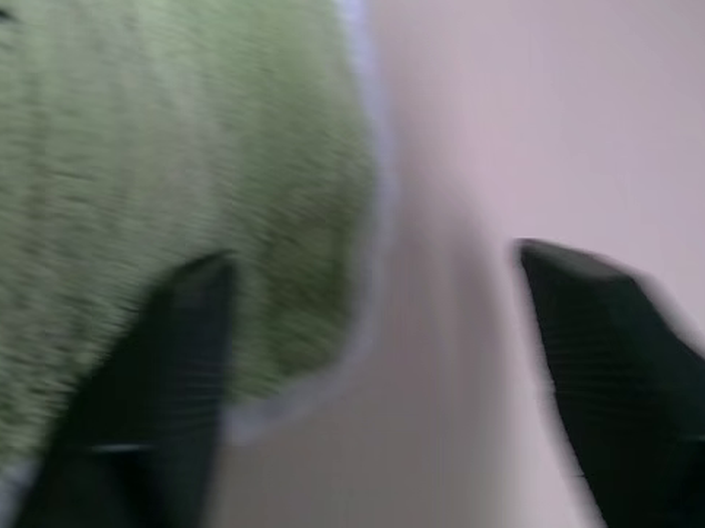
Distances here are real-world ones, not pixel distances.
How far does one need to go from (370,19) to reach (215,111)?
4.9 centimetres

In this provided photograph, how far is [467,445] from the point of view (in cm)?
12.6

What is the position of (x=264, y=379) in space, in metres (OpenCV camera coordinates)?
(-0.015, 0.020, 0.099)

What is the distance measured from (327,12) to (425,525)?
0.354ft

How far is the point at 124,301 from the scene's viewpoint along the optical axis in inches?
3.35

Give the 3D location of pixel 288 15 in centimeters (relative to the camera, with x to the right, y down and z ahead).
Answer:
(-1.3, -5.1, 11.6)

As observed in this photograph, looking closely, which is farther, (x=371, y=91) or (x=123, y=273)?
(x=371, y=91)

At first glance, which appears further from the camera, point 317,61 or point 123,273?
point 317,61

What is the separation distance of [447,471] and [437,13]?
10.9 centimetres

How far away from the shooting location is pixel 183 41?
0.10m

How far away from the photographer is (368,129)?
0.12 meters

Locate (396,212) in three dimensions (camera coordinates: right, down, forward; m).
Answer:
(0.009, -0.011, 0.126)

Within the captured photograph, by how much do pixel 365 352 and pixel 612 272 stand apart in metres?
0.05

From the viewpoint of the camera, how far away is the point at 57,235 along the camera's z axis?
80mm

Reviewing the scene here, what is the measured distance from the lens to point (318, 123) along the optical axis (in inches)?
4.58

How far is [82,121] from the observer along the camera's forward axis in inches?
3.30

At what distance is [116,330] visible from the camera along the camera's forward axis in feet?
0.27

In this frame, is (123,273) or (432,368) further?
(432,368)

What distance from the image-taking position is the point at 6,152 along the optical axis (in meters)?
0.08

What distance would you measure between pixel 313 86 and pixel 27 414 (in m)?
0.08
